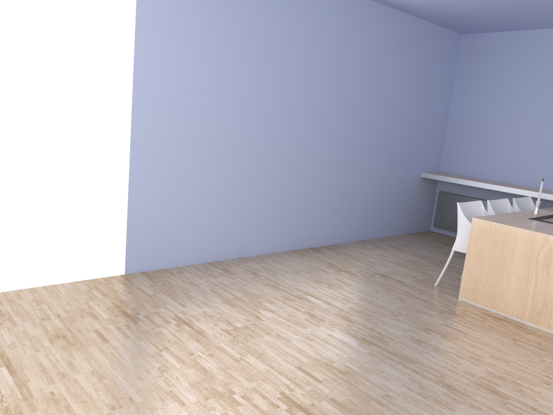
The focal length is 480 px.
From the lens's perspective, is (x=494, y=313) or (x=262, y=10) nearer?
(x=494, y=313)

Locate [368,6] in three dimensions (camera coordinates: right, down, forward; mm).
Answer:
(983, -2148, 5114)

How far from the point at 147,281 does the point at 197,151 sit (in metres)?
1.17

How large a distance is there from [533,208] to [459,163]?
1.43 m

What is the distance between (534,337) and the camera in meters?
3.44

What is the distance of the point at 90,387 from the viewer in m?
2.32

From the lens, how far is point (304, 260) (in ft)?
15.7

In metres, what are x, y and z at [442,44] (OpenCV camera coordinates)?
(2.13, -2.09, 6.15)

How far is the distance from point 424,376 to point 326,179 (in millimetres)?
2816

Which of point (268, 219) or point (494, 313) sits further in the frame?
point (268, 219)

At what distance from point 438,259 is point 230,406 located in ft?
12.1

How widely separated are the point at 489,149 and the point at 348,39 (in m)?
2.53

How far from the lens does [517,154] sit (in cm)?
593

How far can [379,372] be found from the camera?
274 centimetres

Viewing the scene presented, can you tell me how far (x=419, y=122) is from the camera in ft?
20.2

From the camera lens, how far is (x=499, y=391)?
2.66 metres

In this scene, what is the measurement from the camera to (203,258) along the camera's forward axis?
4.37 metres

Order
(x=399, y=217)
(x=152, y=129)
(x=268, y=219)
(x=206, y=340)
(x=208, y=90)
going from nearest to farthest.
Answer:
(x=206, y=340)
(x=152, y=129)
(x=208, y=90)
(x=268, y=219)
(x=399, y=217)

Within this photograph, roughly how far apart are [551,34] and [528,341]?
395 centimetres

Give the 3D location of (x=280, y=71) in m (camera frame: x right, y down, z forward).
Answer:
(0.03, -1.28, 4.51)

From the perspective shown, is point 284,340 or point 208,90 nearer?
point 284,340

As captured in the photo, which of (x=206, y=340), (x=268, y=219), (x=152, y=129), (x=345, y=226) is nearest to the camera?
(x=206, y=340)

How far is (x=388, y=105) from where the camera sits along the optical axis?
5672 millimetres
